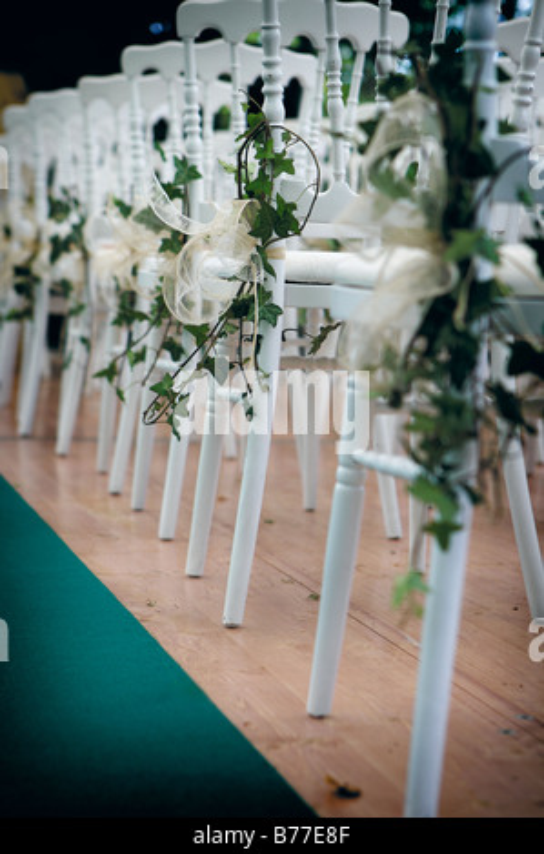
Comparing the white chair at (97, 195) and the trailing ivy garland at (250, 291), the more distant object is the white chair.
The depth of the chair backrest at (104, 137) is 4.0 m.
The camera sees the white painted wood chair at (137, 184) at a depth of 3.0 m.
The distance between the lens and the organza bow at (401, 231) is 1.8 m.
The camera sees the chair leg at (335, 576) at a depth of 2.0 m.
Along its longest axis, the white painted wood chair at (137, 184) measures 0.8 m.
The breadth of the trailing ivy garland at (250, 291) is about 0.2 m.
